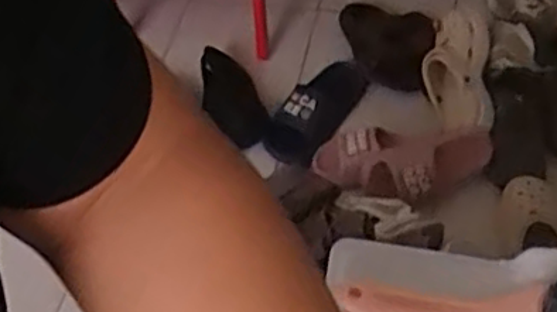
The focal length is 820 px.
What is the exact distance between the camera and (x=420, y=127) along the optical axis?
1597 millimetres

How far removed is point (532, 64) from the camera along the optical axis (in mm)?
1526

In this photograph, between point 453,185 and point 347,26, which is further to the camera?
point 347,26

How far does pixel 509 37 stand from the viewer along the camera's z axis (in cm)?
154.8

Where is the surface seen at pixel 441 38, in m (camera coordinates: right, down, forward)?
(0.332, -0.239, 1.653)

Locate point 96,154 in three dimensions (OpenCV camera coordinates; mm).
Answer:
(-73, -1, 332)

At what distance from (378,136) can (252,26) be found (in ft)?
1.504

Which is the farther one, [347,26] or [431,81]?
[347,26]

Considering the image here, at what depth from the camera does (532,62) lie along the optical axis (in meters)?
1.521

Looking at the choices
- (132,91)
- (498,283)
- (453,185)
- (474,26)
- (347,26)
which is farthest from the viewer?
(347,26)

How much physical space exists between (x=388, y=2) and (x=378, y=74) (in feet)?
0.607

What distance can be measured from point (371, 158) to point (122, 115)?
120.7 centimetres

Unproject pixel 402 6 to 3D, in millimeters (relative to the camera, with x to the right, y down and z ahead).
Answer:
(278, -337, 1827)

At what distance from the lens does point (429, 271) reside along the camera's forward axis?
0.536m

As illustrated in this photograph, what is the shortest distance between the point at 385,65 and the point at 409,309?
1298mm

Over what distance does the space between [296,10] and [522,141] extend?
0.656 m

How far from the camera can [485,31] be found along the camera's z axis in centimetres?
163.1

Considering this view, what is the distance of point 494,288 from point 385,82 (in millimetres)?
1275

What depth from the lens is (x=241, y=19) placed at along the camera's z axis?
185.6 cm

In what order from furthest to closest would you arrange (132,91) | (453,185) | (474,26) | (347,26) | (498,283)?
(347,26) → (474,26) → (453,185) → (498,283) → (132,91)

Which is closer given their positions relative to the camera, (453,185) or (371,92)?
(453,185)

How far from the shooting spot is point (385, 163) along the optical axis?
1496mm

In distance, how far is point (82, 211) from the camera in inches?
12.78
